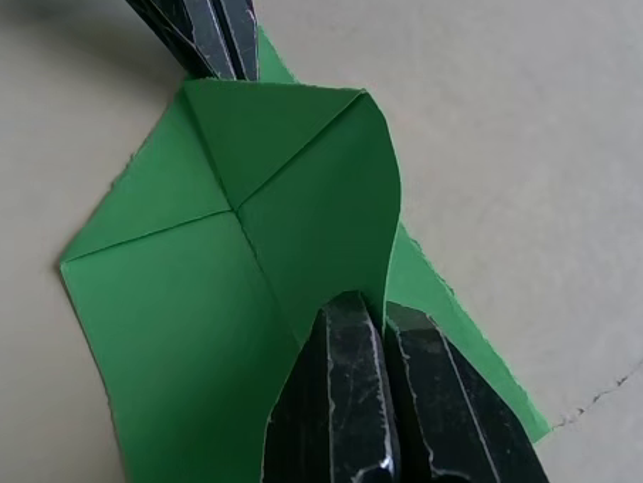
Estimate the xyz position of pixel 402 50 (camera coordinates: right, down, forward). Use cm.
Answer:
(2.3, -5.3, 15.5)

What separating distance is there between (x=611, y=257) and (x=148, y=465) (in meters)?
0.104

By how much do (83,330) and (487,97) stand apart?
4.46 inches

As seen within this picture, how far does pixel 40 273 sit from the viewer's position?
0.111 meters

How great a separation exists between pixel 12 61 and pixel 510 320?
134 mm

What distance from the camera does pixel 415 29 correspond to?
16.1cm

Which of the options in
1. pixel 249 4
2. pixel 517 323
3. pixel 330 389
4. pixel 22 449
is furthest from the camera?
pixel 249 4

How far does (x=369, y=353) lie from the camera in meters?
0.072

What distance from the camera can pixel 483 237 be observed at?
12.4 cm

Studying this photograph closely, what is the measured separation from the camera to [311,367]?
0.235ft

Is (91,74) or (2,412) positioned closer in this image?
(2,412)

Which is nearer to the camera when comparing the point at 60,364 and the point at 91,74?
the point at 60,364

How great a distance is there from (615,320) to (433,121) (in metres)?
0.064

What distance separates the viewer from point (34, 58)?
141 mm

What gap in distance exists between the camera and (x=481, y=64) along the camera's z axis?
0.154 meters

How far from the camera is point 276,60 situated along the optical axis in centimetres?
15.0

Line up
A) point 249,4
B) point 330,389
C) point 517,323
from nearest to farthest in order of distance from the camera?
point 330,389, point 517,323, point 249,4

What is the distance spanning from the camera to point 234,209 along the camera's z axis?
126mm

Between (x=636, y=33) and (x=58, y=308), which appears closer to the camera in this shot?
(x=58, y=308)

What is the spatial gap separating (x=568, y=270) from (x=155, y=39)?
119 millimetres

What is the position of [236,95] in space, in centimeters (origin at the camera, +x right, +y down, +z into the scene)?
(-1.8, -3.2, 12.2)

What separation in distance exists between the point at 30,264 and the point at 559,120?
0.131 m

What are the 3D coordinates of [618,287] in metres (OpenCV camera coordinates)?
(0.064, 0.010, 0.118)
